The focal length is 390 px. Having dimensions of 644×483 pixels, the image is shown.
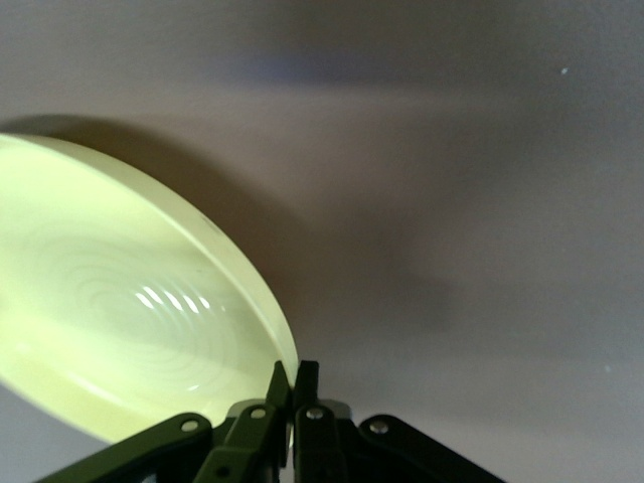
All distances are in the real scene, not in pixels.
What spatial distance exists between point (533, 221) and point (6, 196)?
0.655 ft

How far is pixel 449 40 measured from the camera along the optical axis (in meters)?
0.11

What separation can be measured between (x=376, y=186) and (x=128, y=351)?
15.3 centimetres

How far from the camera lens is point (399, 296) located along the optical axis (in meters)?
0.17

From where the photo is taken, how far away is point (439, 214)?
5.60 inches

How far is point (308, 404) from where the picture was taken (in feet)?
0.40

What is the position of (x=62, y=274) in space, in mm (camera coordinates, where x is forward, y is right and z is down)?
(175, -119, 14)

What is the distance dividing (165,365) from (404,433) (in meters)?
0.14

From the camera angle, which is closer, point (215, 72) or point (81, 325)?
point (215, 72)

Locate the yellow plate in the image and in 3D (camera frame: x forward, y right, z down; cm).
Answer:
(121, 312), at (18.2, -9.5, 3.3)

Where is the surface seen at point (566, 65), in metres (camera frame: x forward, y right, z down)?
(0.111, 0.070, -0.051)

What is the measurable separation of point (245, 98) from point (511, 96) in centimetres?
8.4

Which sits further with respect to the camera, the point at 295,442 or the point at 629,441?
the point at 629,441

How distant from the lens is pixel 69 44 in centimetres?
12.6

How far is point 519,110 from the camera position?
0.392 ft

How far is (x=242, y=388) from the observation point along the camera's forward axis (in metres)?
0.19

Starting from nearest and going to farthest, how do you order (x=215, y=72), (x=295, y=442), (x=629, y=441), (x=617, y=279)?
(x=295, y=442)
(x=215, y=72)
(x=617, y=279)
(x=629, y=441)

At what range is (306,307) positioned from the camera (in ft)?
0.57
